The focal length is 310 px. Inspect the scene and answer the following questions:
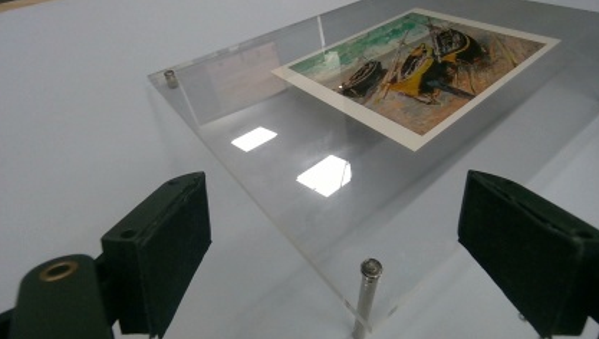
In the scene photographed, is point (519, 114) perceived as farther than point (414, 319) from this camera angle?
Yes

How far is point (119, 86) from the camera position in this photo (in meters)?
0.250

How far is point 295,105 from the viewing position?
9.81 inches

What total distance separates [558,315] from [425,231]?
5.27 inches

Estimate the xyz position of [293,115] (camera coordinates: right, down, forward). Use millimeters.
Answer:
(-4, -42, 243)

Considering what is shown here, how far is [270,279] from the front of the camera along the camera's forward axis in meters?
0.172

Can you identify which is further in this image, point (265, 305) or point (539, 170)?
point (539, 170)

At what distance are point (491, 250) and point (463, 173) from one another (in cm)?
15.6

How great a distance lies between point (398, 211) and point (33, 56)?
32.2 cm

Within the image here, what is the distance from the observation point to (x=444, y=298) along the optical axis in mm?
172

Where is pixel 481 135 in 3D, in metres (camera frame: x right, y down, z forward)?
(0.144, -0.027, 0.244)

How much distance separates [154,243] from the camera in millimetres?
64

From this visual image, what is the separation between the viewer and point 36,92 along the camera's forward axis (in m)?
0.241

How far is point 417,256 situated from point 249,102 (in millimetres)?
164

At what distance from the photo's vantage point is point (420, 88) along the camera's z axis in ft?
0.657

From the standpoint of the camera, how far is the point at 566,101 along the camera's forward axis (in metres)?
0.274

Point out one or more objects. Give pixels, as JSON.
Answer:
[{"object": "clear panel", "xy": [283, 184]}]

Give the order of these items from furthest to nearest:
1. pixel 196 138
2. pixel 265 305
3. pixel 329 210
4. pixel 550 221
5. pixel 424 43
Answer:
pixel 424 43, pixel 196 138, pixel 329 210, pixel 265 305, pixel 550 221
